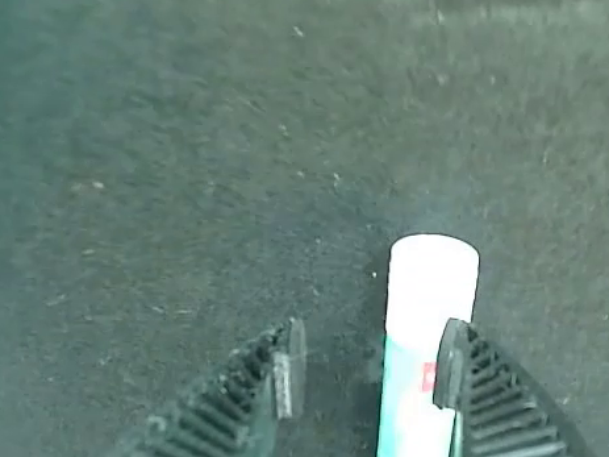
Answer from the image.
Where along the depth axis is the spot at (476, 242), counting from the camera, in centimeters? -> around 16.1 centimeters
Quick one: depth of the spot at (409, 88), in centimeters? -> around 14.7 centimeters
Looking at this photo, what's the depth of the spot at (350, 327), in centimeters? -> around 17.3 centimeters
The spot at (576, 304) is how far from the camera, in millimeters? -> around 166 millimeters
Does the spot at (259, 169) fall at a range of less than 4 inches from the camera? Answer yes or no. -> no
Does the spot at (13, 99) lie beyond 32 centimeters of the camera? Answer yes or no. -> no
